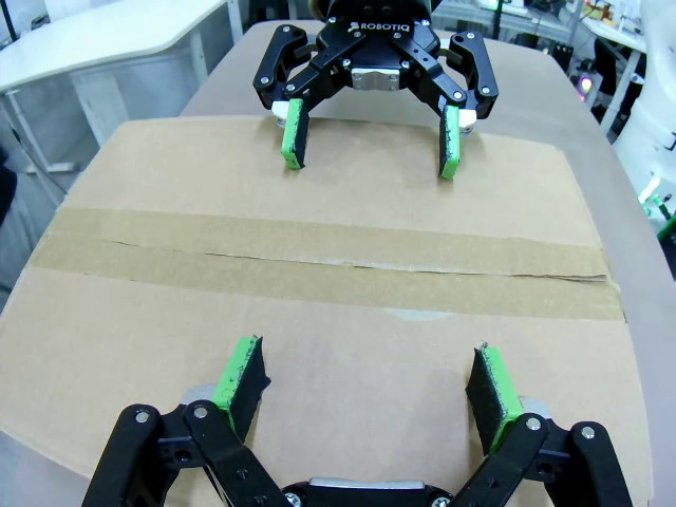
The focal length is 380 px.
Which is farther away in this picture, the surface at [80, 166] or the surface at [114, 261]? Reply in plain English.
Given the surface at [80, 166] and the surface at [114, 261], the farther one from the lens is the surface at [80, 166].
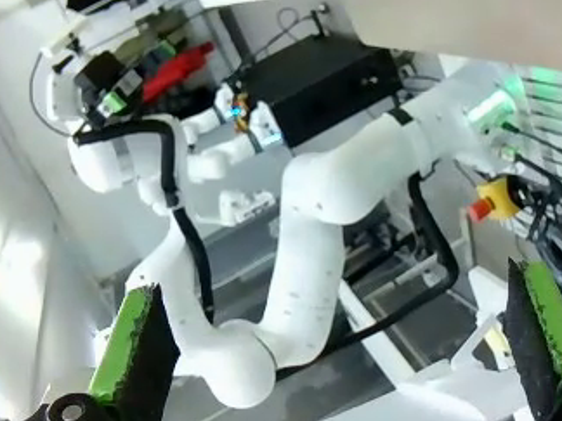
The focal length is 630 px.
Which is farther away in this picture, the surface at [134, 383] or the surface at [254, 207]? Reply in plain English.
Given the surface at [134, 383] and the surface at [254, 207], the farther one from the lens is the surface at [254, 207].
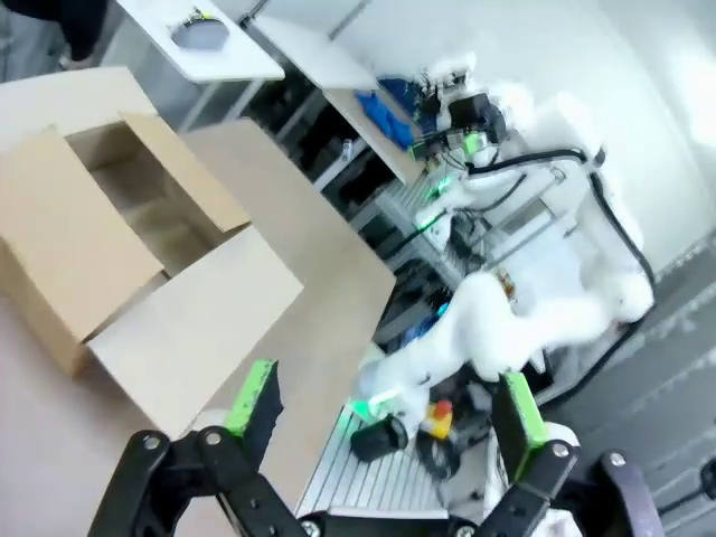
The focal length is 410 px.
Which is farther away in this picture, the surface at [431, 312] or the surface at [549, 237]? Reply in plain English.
Given the surface at [431, 312] and the surface at [549, 237], the farther one from the lens is the surface at [431, 312].
